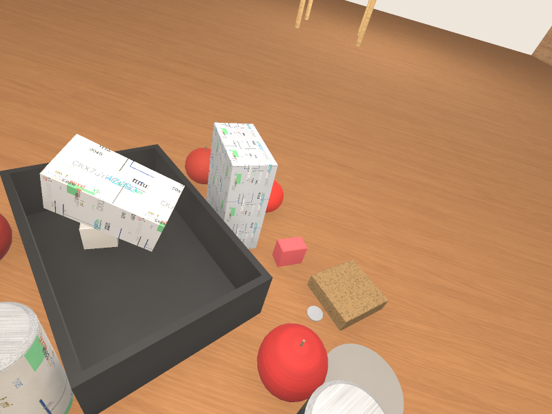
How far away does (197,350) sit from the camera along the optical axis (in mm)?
346

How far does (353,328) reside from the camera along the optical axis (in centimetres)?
41.5

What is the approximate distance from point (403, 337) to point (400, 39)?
261.1 centimetres

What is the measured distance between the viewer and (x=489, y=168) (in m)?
0.917

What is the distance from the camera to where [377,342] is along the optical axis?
1.333 feet

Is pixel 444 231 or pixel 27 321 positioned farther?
pixel 444 231

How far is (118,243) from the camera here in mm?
430

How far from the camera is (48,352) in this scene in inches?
9.04

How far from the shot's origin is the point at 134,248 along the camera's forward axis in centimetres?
43.1

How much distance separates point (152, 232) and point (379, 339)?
1.045 ft

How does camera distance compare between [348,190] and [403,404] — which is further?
[348,190]

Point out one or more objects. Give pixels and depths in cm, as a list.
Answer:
- box (109, 192): 34.2 cm
- coin (314, 313): 41.6 cm
- block (289, 251): 44.6 cm

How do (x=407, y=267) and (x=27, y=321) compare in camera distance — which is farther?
(x=407, y=267)

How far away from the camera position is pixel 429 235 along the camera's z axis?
1.984ft

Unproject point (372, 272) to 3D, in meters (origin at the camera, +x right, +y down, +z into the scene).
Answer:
(0.153, 0.105, 0.497)

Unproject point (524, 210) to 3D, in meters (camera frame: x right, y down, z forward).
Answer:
(0.608, 0.009, 0.766)

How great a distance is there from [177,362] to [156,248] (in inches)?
6.42

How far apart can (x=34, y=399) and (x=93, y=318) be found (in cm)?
12.5
